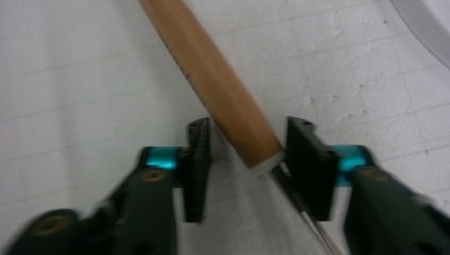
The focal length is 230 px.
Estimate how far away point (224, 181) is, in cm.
10.8
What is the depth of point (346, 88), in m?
0.11
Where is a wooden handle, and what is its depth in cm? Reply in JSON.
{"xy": [227, 100], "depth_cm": 9.4}
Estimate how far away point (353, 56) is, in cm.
11.4
